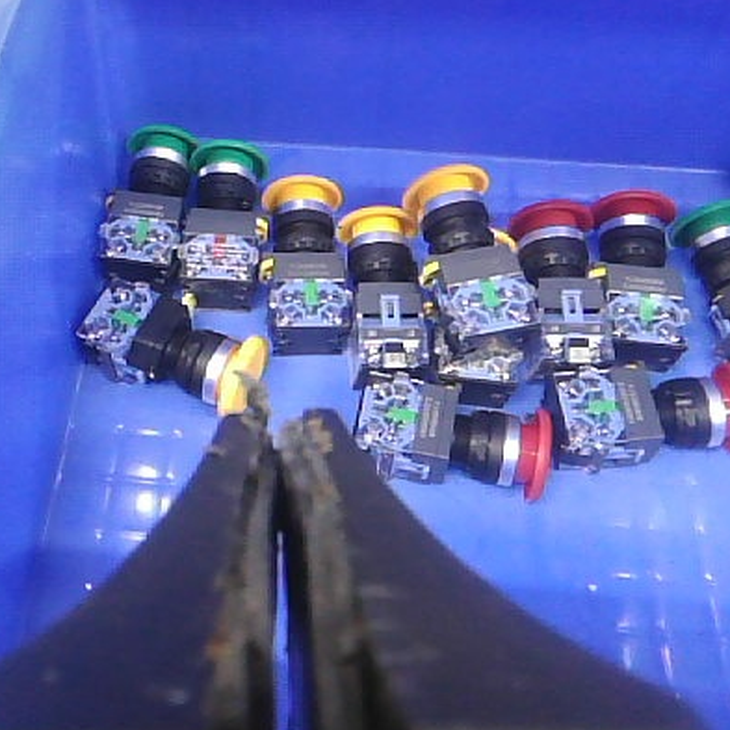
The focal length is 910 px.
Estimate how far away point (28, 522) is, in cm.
34.8
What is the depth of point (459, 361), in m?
0.386
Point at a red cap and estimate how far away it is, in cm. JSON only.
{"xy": [560, 212], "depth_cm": 41.5}
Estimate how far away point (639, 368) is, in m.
0.382
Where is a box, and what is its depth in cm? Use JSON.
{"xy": [584, 36], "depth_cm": 40.5}
